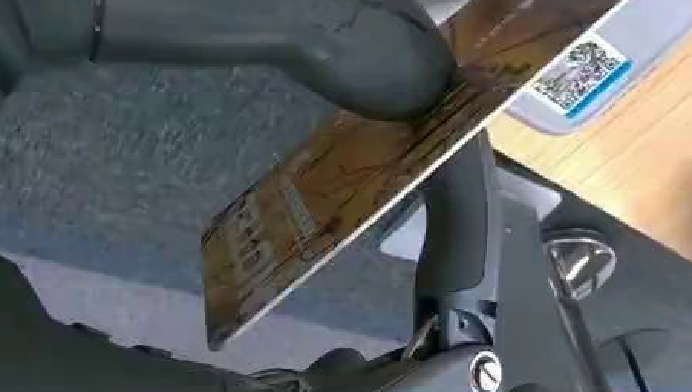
Query: Does the spot at (x=242, y=147) sit beyond the 190 cm mark from the camera? (yes/no)
Result: no
Query: From this vantage point, how far off is the spot at (x=539, y=354) (centimetres)? Number only.
Result: 114
Query: How much deeper does the spot at (x=614, y=359) sit in the image than the spot at (x=100, y=186) (centimetres)? Number only.
Result: 78
Query: Estimate the distance between the camera and the spot at (x=110, y=189). Report lengths in centimetres. Number only.
Result: 129
Query: Which of the spot at (x=110, y=117) or the spot at (x=187, y=308) is the shorter distance from the camera?
Result: spot at (x=110, y=117)
Query: what is distance between the spot at (x=110, y=117) and the spot at (x=539, y=354)
Report lengths in centimetres. Number only.
Result: 84
